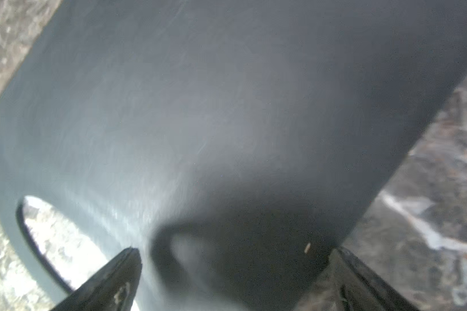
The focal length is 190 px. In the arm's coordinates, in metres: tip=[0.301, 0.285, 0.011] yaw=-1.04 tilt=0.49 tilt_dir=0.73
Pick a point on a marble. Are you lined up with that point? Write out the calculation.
Marble: pixel (429, 236)
Spot straight below the gripper: (232, 254)
Gap right in the image ≈ 0.094 m
Gap up in the image ≈ 0.011 m
Image right, in the arm's axes = (cos(yaw), sin(yaw)) = (cos(-1.04), sin(-1.04)) = (0.506, -0.862)
Image up, in the arm's axes = (-sin(yaw), cos(yaw)) = (0.862, 0.506)
Move = gap right × image right + gap up × image up = 0.094 × (0.506, -0.862) + 0.011 × (0.862, 0.506) = (0.057, -0.075) m
Goal = tip + move = (0.301, 0.285) + (0.057, -0.075) = (0.358, 0.210) m
Distance to move = √(0.057² + (-0.075)²) = 0.094 m
Lined up (within 0.02 m)? 0.094 ≥ 0.02, so no
